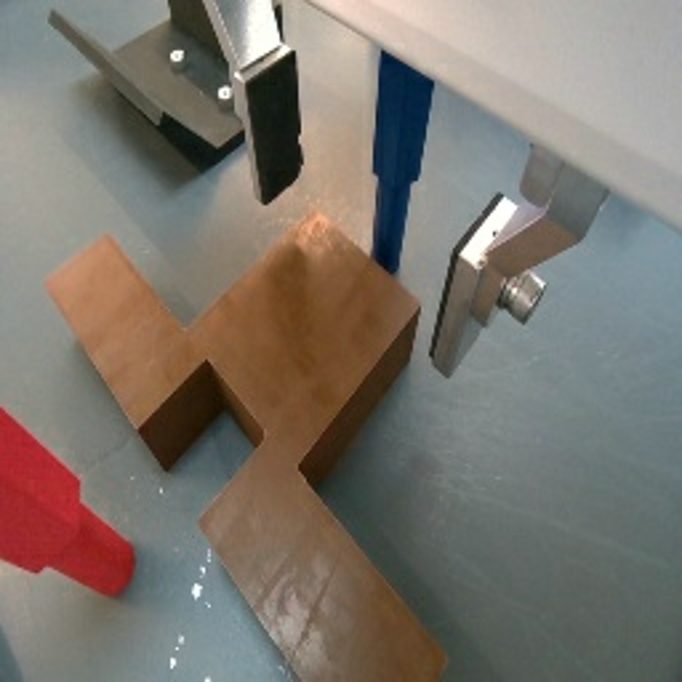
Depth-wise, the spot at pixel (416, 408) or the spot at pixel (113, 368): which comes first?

spot at pixel (113, 368)

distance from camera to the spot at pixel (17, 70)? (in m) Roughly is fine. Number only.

0.29

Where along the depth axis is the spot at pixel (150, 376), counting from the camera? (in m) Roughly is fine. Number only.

0.15

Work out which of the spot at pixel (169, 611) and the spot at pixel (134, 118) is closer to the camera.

spot at pixel (169, 611)

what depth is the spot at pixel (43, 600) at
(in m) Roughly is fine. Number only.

0.15

